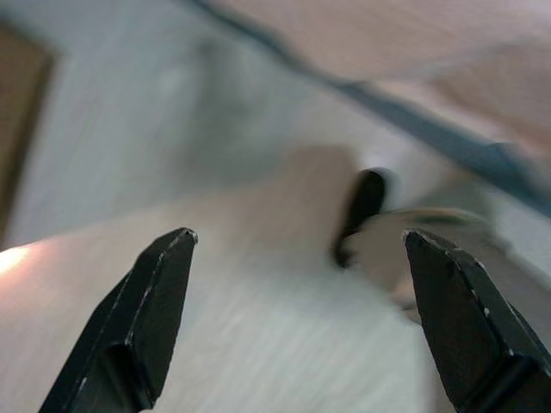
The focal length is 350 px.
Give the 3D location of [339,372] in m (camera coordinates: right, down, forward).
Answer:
(0.120, 0.328, 0.686)

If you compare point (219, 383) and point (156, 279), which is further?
point (219, 383)

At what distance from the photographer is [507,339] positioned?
2.66 inches

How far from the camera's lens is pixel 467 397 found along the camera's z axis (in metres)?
0.075

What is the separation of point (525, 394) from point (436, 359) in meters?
0.023

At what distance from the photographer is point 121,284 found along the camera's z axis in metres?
0.079

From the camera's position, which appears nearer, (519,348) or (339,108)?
(519,348)

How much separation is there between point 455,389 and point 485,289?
24 mm

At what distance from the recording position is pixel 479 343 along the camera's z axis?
2.87 inches

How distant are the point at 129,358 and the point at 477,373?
0.231 feet

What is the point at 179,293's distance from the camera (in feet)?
0.306

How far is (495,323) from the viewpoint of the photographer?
0.071 m

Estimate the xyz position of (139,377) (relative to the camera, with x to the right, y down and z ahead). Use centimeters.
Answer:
(-2.8, 3.5, 7.1)

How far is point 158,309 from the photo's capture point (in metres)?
0.079

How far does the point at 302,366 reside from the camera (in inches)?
27.17

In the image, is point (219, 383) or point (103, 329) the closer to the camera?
point (103, 329)

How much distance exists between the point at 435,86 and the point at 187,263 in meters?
0.299

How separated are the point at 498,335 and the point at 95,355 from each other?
0.076 m

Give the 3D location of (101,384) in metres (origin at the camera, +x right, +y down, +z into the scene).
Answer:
(-0.032, 0.033, 0.064)

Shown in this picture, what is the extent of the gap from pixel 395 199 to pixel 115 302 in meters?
0.618

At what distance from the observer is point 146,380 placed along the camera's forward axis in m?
0.074
